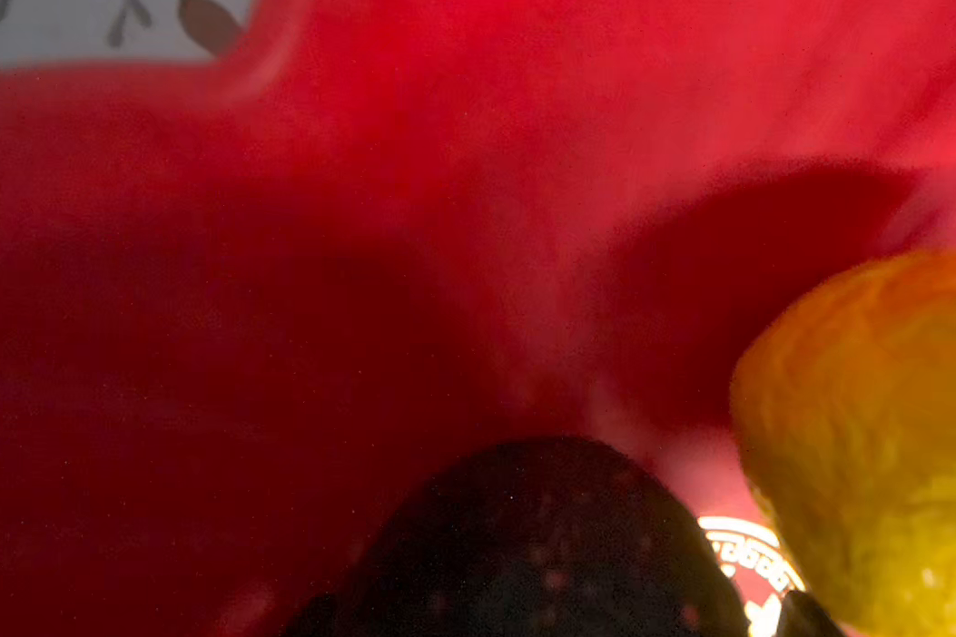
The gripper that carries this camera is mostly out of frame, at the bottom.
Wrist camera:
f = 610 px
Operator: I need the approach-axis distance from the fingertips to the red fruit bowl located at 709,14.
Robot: Approximately 9 millimetres.
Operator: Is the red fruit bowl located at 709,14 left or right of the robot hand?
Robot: Should be right.
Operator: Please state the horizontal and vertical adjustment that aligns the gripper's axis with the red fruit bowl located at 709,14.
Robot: It's 17 millimetres to the right and 82 millimetres up in the gripper's frame.
